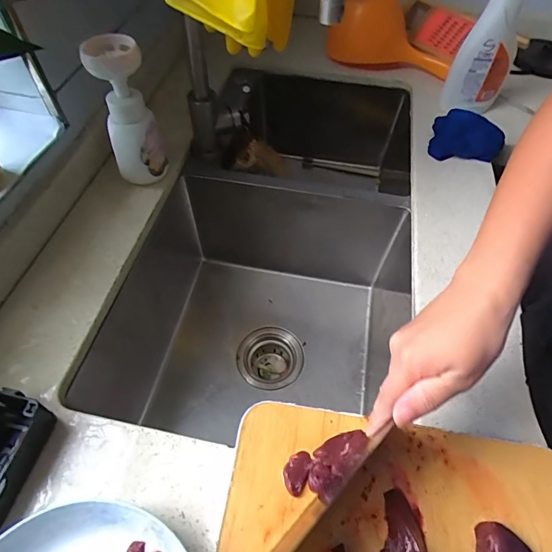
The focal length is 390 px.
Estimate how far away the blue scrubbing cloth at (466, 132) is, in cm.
61.0
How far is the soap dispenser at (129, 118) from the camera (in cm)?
51.2
